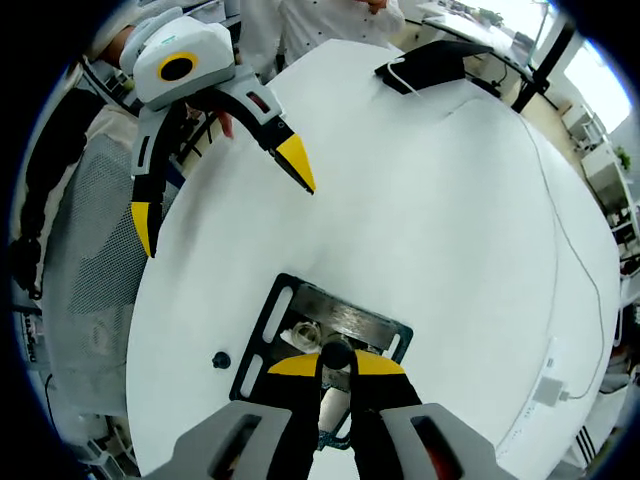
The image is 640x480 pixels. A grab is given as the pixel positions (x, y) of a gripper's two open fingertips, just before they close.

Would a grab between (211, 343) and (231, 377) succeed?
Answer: Yes

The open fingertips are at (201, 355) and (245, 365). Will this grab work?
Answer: Yes

